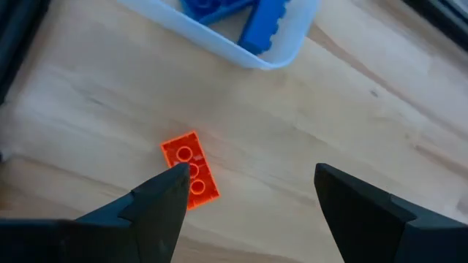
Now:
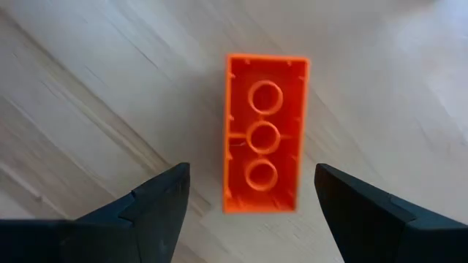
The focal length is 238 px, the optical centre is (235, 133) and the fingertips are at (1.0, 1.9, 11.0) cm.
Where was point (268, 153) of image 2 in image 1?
[195, 176]
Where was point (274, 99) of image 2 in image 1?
[188, 153]
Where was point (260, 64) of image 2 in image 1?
[176, 142]
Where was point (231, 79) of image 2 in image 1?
[166, 152]
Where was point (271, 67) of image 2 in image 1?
[181, 140]
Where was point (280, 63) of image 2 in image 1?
[184, 137]
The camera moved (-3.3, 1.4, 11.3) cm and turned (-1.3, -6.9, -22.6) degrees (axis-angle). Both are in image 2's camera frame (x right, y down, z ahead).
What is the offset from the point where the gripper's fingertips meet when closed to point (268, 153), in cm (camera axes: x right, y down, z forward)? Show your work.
Same point in image 1: (195, 176)
Lens distortion: small
With the camera's turn undone = (195, 176) rotated by (1.3, 6.9, 22.6) degrees = (211, 157)
Disparity in x = 211 − 268 = -57 px
Pixels from centre = 211 − 235 = -24 px
Depth = (focal length × move right − pixels from centre × move ahead) / disparity = (238 × (-3.3) − (-24) × 11.3) / (-57) = (-785.4 − (-271.2)) / (-57) = -514.2 / (-57) = 9.0 cm
Right of the camera = (x − centre x) × depth / focal length = (268 − 235) × 9.0 / 238 = 1.2 cm
Down from the camera = (y − centre y) × depth / focal length = (153 − 133) × 9.0 / 238 = 0.8 cm
From the fingertips = (right, down, depth) − fingertips = (1.2, 0.8, 9.0) − (1.0, 1.9, 11.0) = (0.2, -1.1, -2.0) cm
Between the fingers? maybe
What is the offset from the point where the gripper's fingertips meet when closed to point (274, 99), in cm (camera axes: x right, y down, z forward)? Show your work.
Same point in image 1: (188, 153)
Lens distortion: small
With the camera's turn undone = (188, 153) rotated by (1.3, 6.9, 22.6) degrees = (214, 134)
Disparity in x = 214 − 274 = -60 px
Pixels from centre = 214 − 235 = -21 px
Depth = (focal length × move right − pixels from centre × move ahead) / disparity = (238 × (-3.3) − (-21) × 11.3) / (-60) = (-785.4 − (-237.3)) / (-60) = -548.1 / (-60) = 9.1 cm
Right of the camera = (x − centre x) × depth / focal length = (274 − 235) × 9.1 / 238 = 1.5 cm
Down from the camera = (y − centre y) × depth / focal length = (99 − 133) × 9.1 / 238 = -1.3 cm
From the fingertips = (right, down, depth) − fingertips = (1.5, -1.3, 9.1) − (1.0, 1.9, 11.0) = (0.5, -3.2, -1.9) cm
Between the fingers? no
